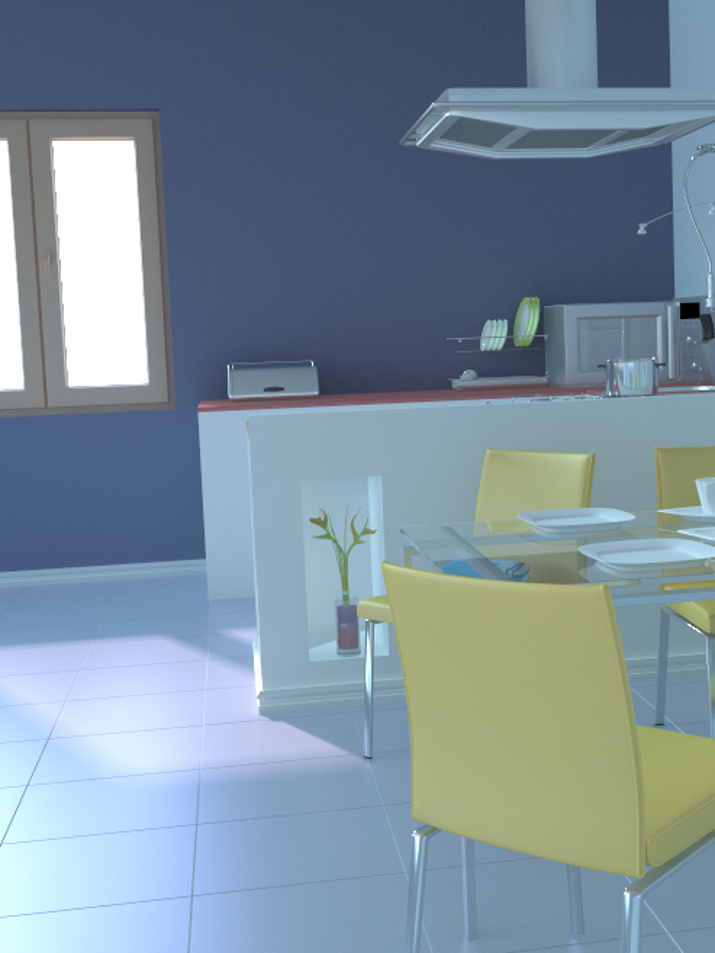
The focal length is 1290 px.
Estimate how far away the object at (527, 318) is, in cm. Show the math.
Endpoints: (530, 296), (525, 346)
Physical size ≈ 22.1 cm
Size in pixels = √((530 − 525)² + (346 − 296)²) = 50 px
Depth = focal length × physical size ÷ size in pixels = 1290 × 22.1 ÷ 50 = 570.2 cm
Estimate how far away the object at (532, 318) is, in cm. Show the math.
Endpoints: (531, 296), (529, 345)
Physical size ≈ 21.4 cm
Size in pixels = √((531 − 529)² + (345 − 296)²) = 49 px
Depth = focal length × physical size ÷ size in pixels = 1290 × 21.4 ÷ 49 = 563.4 cm
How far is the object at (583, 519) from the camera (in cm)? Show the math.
Endpoints: (525, 522), (635, 516)
Physical size ≈ 22.8 cm
Size in pixels = √((635 − 525)² + (522 − 516)²) = 110 px
Depth = focal length × physical size ÷ size in pixels = 1290 × 22.8 ÷ 110 = 267.4 cm
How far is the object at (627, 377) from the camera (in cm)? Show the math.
Endpoints: (603, 366), (659, 364)
Physical size ≈ 16.6 cm
Size in pixels = √((659 − 603)² + (366 − 364)²) = 56 px
Depth = focal length × physical size ÷ size in pixels = 1290 × 16.6 ÷ 56 = 382.4 cm
